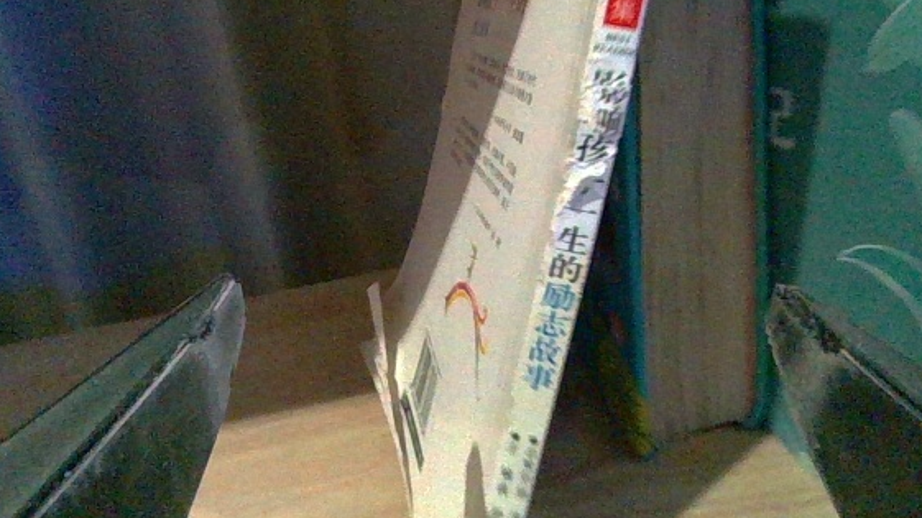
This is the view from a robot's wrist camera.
Which horizontal and vertical shift centers the end effector on the light-wood shelf board at (298, 420)?
Left by 2.9 inches; down by 6.9 inches.
The taller upright teal-covered book at (707, 175) sits on which side of the fingers, left or right?
Right.
Along the approach direction, how far must the gripper still advance to reach the light-wood shelf board at (298, 420)?
4.7 inches.
How far ahead along the tool axis is the taller upright teal-covered book at (707, 175) from the TCP?
3.9 inches.
